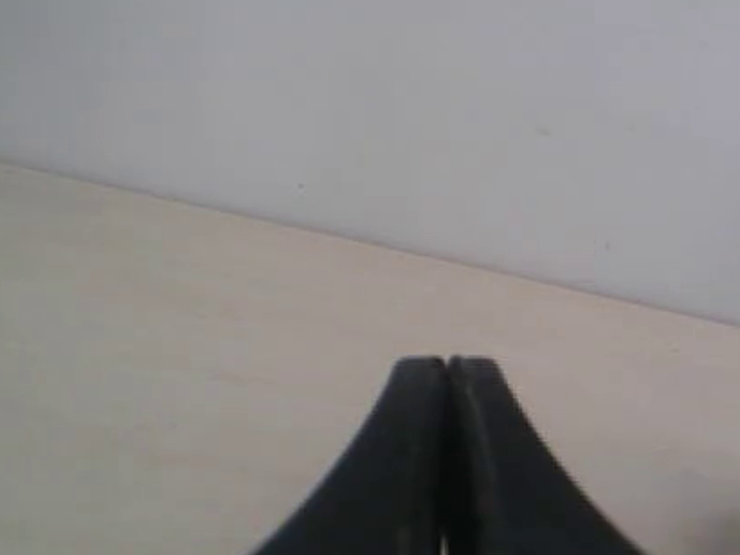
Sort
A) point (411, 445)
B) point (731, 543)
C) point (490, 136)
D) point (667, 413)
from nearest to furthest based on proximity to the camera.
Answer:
point (411, 445) → point (731, 543) → point (667, 413) → point (490, 136)

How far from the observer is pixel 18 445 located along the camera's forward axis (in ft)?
1.41

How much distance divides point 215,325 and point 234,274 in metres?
0.07

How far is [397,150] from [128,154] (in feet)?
0.65

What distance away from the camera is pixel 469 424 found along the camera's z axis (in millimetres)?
97

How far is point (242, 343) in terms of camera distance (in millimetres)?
537

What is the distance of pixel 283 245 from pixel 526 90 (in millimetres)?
212

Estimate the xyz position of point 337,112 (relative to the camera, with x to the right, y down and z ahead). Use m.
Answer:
(-0.024, -0.121, 0.645)

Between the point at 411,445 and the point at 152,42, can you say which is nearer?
the point at 411,445

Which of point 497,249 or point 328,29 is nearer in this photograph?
point 328,29

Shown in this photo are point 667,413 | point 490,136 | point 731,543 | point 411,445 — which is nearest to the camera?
point 411,445

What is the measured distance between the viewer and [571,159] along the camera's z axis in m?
0.65

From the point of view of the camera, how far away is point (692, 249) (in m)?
0.69

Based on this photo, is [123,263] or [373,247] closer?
[123,263]

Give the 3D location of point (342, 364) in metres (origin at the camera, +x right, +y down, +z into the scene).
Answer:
(-0.016, 0.052, 0.540)

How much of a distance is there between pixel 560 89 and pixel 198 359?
315mm

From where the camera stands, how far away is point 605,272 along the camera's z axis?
27.67 inches

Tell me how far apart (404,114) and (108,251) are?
22.3 centimetres

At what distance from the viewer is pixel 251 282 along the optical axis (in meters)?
0.60

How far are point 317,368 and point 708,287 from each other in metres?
0.35

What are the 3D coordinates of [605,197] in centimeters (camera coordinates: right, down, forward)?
(18.2, -6.1, 66.9)

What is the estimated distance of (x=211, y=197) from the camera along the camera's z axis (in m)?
0.69

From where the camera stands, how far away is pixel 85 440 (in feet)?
1.45
